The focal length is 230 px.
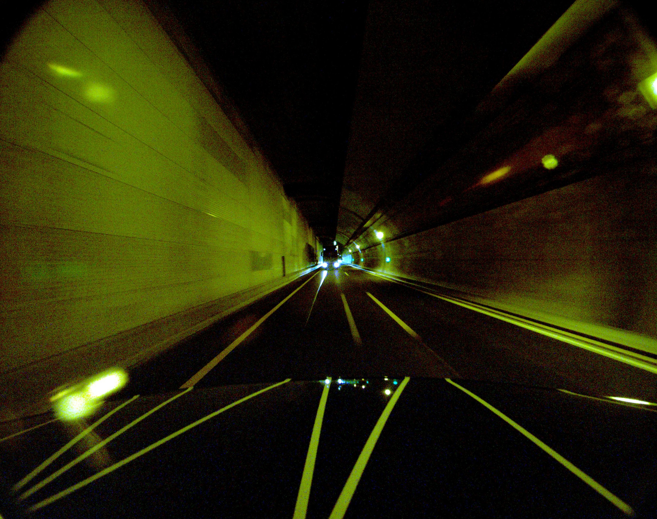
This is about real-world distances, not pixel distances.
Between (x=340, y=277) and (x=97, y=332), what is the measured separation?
18.3 metres

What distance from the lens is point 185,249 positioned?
607cm

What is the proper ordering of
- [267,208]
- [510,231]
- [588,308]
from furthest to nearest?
1. [267,208]
2. [510,231]
3. [588,308]

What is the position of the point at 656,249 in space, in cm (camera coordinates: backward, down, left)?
(-394, -21, -559)

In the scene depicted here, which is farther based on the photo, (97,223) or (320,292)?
(320,292)

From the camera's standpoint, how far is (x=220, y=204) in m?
8.18

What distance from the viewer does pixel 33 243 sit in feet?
9.80

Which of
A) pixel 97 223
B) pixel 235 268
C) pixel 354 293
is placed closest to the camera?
pixel 97 223

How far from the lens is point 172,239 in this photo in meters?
5.62

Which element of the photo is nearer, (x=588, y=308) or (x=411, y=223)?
(x=588, y=308)

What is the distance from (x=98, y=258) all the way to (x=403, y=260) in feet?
56.2

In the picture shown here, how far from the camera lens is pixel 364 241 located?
34.4 meters

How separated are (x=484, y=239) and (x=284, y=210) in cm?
1486

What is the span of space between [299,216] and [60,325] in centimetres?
2663

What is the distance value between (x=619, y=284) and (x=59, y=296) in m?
9.43

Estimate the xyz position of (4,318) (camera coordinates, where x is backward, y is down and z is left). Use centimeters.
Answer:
(-268, 65, 379)

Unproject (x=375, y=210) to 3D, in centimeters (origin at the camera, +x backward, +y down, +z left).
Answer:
(-1750, -392, -348)

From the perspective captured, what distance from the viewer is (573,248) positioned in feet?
17.4

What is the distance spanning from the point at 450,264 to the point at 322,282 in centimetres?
859

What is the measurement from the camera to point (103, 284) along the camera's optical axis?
385 centimetres

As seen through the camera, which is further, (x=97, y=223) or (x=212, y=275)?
(x=212, y=275)

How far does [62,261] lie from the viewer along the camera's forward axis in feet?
10.8

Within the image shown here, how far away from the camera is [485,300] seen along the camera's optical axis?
7.94 metres
